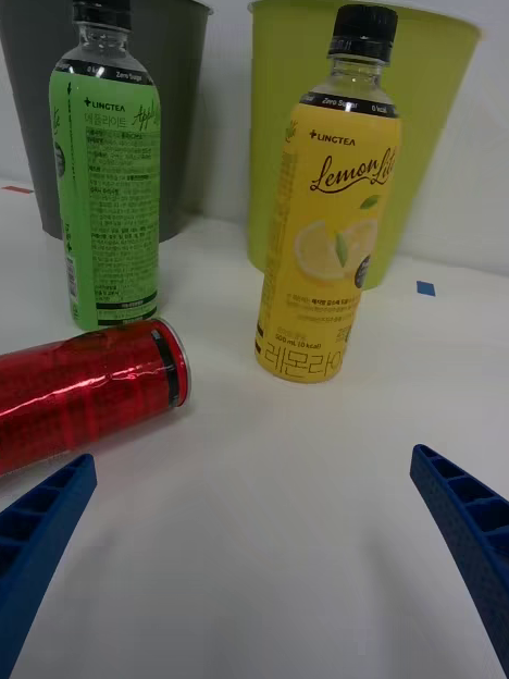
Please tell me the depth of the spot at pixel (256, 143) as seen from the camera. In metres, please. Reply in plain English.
The distance between the lens and the spot at pixel (256, 143) is 0.401 metres.
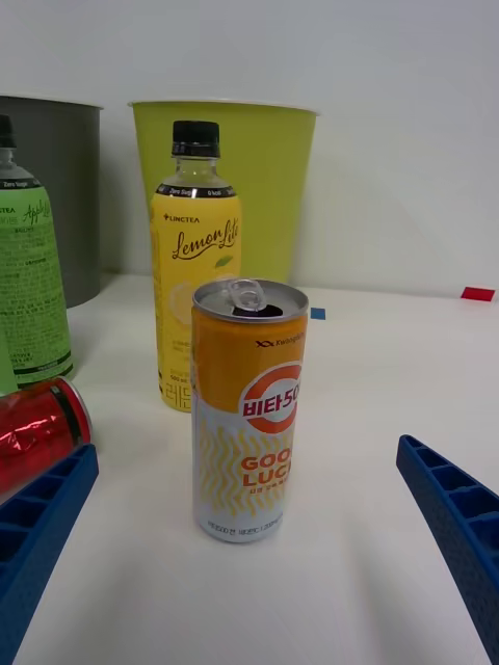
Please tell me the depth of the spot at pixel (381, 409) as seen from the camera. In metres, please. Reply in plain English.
The distance between the lens and the spot at pixel (381, 409) is 0.339 metres.
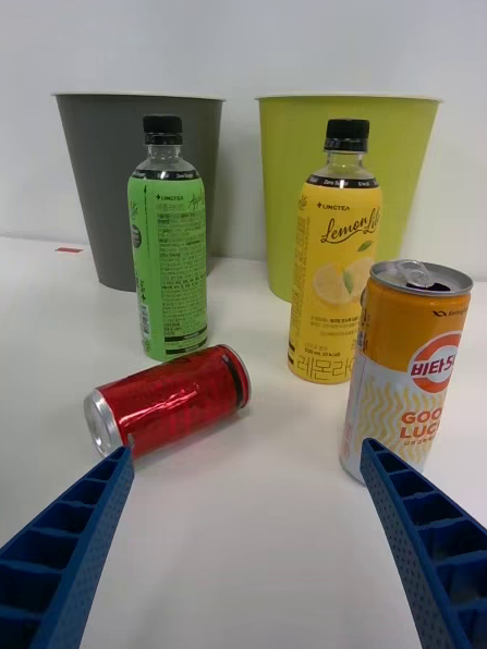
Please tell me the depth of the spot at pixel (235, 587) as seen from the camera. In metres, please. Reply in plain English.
The distance between the lens and the spot at pixel (235, 587) is 0.206 metres.
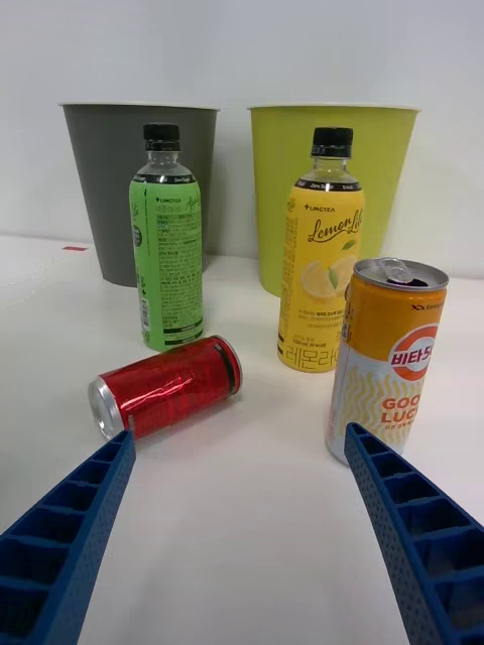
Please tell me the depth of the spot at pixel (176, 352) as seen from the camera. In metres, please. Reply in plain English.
The distance between the lens and the spot at pixel (176, 352) is 0.296 metres.
